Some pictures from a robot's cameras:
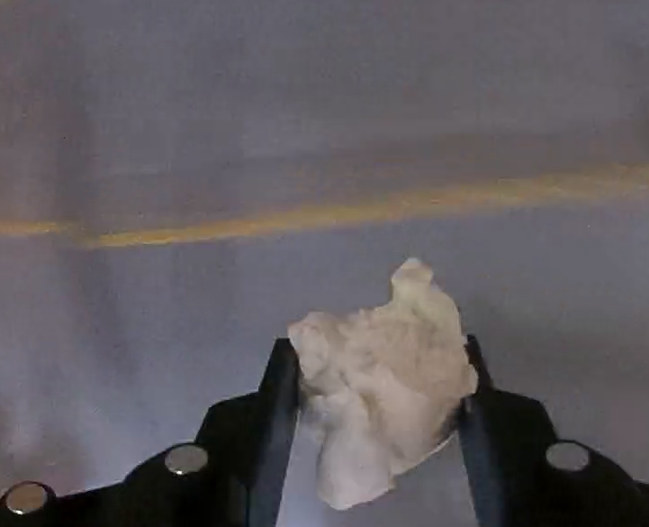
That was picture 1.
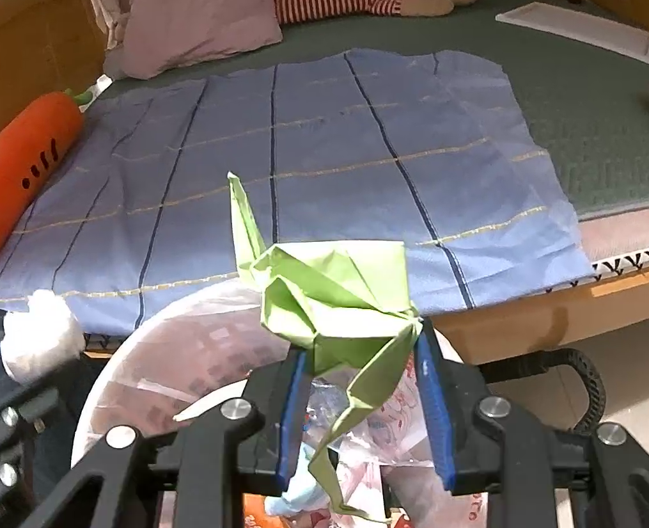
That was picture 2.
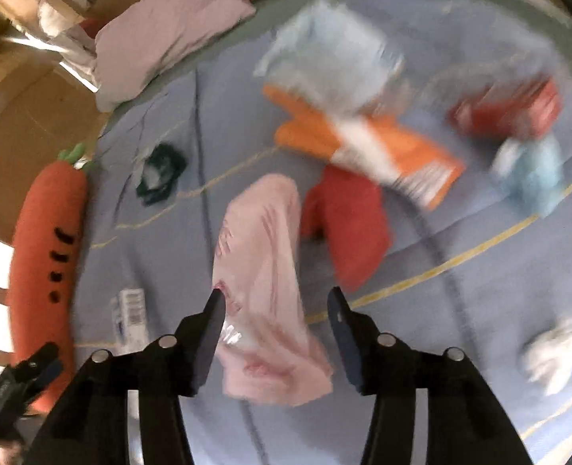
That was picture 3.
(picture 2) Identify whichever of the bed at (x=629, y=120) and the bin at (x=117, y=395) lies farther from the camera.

The bed.

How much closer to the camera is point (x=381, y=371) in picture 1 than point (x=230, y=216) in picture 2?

36.8 cm.

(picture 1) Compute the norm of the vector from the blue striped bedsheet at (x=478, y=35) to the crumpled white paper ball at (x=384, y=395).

Approx. 12.7 cm.

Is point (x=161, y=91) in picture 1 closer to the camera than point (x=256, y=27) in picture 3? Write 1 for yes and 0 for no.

1

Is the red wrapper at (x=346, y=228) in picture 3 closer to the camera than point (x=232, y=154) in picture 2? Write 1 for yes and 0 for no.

1

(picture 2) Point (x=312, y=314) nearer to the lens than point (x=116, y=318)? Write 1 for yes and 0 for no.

1

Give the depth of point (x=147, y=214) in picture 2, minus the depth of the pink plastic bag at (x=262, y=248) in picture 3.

37.1 cm.

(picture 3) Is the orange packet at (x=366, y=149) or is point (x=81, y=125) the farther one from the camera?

Point (x=81, y=125).

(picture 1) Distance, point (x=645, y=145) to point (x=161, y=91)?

Approx. 18.5 cm.

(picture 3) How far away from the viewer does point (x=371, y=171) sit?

Approx. 15.5 cm.

